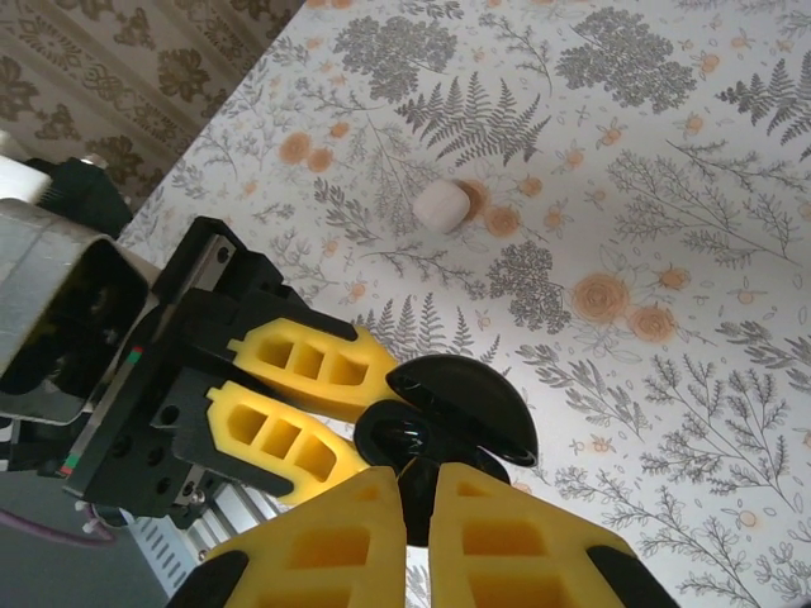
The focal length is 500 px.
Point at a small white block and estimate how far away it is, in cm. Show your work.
Pixel: (440, 208)
Edge pixels: (423, 224), (459, 189)
Size in pixels = √((459 − 423)² + (224 − 189)²) = 50 px
Real size ≈ 4.4 cm
Distance = focal length × real size / size in pixels = 500 × 4.4 / 50 = 44.0 cm
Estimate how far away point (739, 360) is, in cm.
34.1
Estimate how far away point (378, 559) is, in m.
0.061
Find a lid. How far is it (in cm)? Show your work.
Pixel: (454, 389)
Edge pixels: (454, 433), (487, 366)
Size in pixels = √((487 − 454)² + (433 − 366)²) = 75 px
Real size ≈ 2.1 cm
Distance = focal length × real size / size in pixels = 500 × 2.1 / 75 = 14.0 cm
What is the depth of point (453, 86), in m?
0.494
